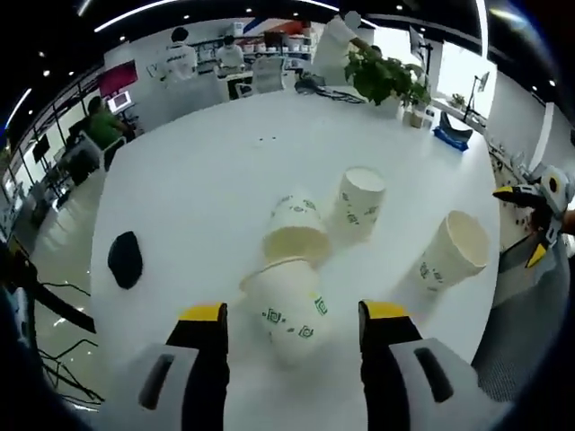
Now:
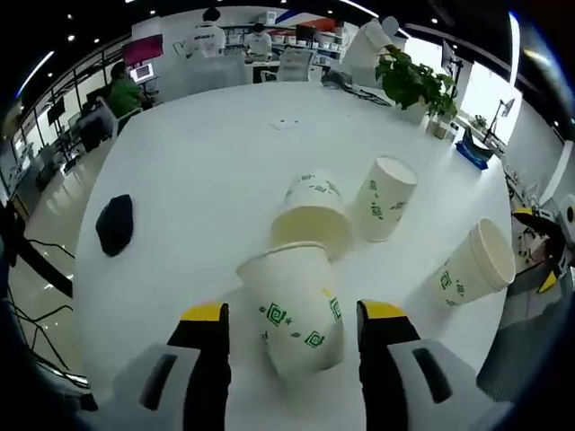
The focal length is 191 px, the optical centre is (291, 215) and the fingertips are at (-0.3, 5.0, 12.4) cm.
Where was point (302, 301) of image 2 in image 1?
[293, 304]
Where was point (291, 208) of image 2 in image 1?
[275, 229]
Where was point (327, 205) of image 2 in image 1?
[305, 224]
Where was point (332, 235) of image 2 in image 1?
[313, 246]
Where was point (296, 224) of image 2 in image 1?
[282, 241]
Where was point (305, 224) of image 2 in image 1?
[288, 241]
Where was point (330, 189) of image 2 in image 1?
[307, 208]
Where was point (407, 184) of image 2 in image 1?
[375, 192]
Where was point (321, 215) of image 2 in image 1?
[301, 232]
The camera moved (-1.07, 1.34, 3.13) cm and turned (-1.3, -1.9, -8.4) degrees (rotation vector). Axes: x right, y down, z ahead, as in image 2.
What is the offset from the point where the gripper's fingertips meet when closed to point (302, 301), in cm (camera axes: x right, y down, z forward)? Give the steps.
Match in image 1: (293, 304)
Lens distortion: too large to triangulate
Depth by eye ~ 10.4 cm
Right of the camera ~ 0.7 cm
Down from the camera ~ 5.1 cm
Offset = (right, down, depth) - fingertips = (0.7, 5.1, 10.4) - (-0.3, 5.0, 12.4) = (1.0, 0.1, -2.0) cm
Is that point where the fingertips would close? yes
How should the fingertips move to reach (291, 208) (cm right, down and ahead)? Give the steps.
Match in image 1: (275, 229)
Lens distortion: small
With the camera's turn undone = (275, 229) rotated by (1.3, 1.9, 8.4) degrees = (280, 223)
Shift in y = 223 - 208 = 15 px
Pixels from centre = 223 - 215 = 8 px
Depth = (focal length * move down - pixels from centre * move ahead) / shift = (191 * 1.34 - 8 * 3.13) / 15 = (255.94 - 25.04) / 15 = 230.9 / 15 = 15.4 cm
Right of the camera = (x - centre x) * depth / focal length = (291 - 291) * 15.4 / 191 = 0.0 cm
Down from the camera = (y - centre y) * depth / focal length = (208 - 215) * 15.4 / 191 = -0.6 cm
Offset = (right, down, depth) - fingertips = (0.0, -0.6, 15.4) - (-0.3, 5.0, 12.4) = (0.3, -5.6, 3.0) cm
Is that point where the fingertips would close? no
